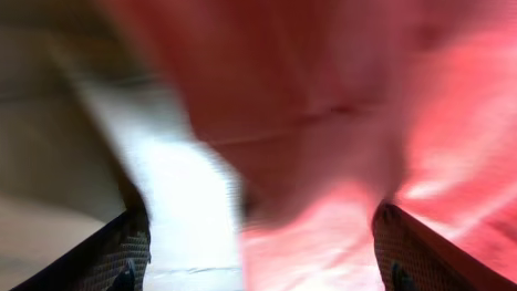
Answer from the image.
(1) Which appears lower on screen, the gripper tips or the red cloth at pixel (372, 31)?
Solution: The gripper tips
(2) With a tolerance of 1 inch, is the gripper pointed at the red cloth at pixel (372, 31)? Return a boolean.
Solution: False
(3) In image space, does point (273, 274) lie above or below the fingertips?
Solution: Below
